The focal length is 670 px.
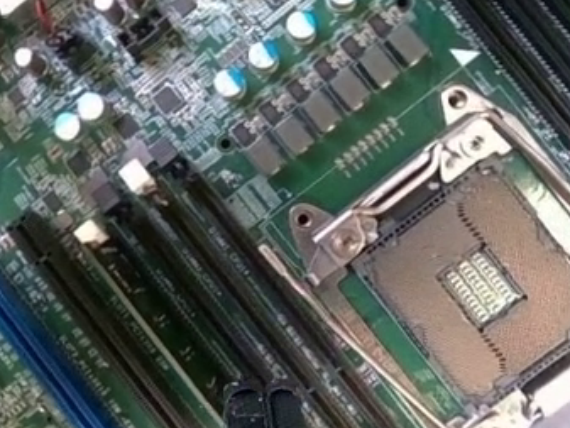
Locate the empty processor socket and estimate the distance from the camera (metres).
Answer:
(482, 286), 0.200 metres

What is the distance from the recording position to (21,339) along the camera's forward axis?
0.189 metres

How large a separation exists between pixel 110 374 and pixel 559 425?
0.129 m

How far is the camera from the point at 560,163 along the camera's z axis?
0.661 feet

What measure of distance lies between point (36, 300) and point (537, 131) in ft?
0.518

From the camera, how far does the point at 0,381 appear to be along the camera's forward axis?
0.200m

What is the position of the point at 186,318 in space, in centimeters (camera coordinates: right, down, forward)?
(-3.0, 3.2, 19.8)

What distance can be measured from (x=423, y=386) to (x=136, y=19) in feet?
0.448

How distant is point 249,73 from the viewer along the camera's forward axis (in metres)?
0.199

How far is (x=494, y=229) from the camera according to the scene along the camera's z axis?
0.199 m

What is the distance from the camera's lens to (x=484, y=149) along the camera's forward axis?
19.5 centimetres

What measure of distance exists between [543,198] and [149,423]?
134 mm

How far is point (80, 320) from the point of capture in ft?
0.623

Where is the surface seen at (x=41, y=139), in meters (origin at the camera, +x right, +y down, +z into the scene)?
(-0.075, -0.023, 0.199)

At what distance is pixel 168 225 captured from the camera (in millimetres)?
198
